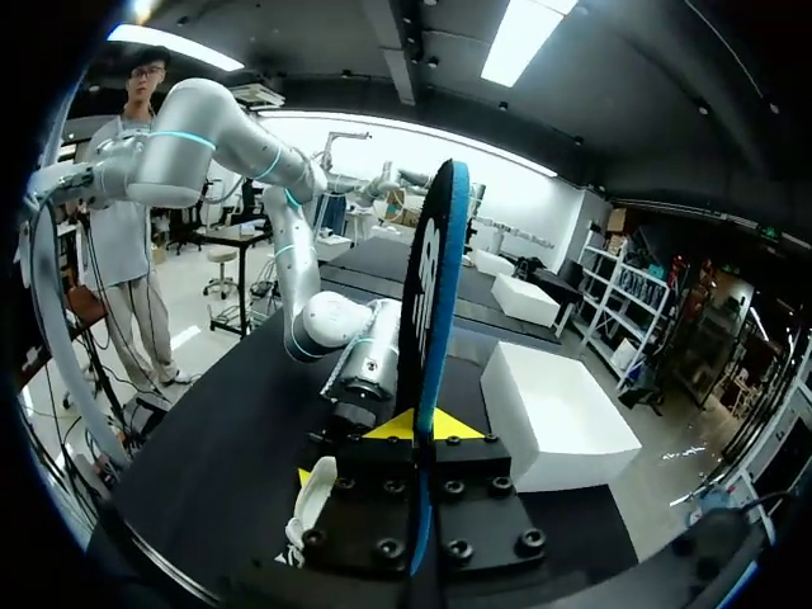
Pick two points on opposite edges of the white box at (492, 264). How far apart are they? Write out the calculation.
Real size ≈ 38.4 cm
Endpoints: (474, 258), (513, 272)
Size in pixels = √((513 - 474)² + (272 - 258)²) = 41 px
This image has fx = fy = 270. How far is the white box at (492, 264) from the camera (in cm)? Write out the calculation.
Distance = focal length · real size / size in pixels = 270 · 38.4 / 41 = 252.9 cm
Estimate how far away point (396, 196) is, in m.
4.018
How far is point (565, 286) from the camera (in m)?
3.297
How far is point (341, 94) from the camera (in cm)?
350.6
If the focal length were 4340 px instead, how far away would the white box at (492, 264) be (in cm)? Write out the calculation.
Distance = focal length · real size / size in pixels = 4340 · 38.4 / 41 = 4064.8 cm
